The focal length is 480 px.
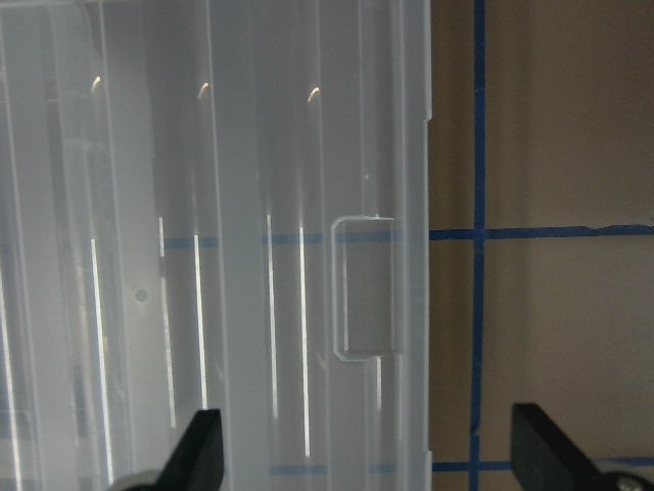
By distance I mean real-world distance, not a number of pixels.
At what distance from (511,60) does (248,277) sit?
0.32m

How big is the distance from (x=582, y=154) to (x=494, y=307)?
0.546 ft

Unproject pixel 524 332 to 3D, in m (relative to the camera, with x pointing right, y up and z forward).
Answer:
(0.192, -0.086, 0.468)

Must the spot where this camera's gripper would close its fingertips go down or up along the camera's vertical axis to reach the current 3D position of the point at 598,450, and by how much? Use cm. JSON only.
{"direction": "down", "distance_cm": 15.0}

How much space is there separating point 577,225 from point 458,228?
0.11m

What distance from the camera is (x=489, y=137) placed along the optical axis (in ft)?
1.47

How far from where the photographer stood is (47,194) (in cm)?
43.9

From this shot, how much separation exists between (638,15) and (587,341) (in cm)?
30.9

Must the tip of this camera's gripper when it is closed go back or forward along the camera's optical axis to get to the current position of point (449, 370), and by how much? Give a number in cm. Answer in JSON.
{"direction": "forward", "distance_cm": 31.4}

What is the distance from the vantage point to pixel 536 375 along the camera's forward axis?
47.2cm

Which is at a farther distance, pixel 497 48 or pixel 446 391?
pixel 446 391

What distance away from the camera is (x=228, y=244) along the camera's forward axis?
1.488 feet

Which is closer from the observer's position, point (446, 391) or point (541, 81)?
point (541, 81)

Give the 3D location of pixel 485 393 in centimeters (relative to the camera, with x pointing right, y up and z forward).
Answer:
(15.7, -14.8, 47.5)

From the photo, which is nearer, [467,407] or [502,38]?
[502,38]

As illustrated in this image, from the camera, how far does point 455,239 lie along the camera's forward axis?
45.9 cm

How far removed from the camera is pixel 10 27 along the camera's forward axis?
16.20 inches

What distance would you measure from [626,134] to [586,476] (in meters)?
0.43

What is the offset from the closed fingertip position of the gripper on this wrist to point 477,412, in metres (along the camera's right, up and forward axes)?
(0.138, -0.110, 0.318)

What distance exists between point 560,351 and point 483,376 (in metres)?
0.08

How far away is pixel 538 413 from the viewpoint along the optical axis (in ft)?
0.45

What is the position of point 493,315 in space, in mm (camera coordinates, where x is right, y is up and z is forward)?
(161, -69, 466)

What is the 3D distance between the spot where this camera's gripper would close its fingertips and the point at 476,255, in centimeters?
33.1

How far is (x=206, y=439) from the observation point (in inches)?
5.04

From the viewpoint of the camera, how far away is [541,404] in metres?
0.48
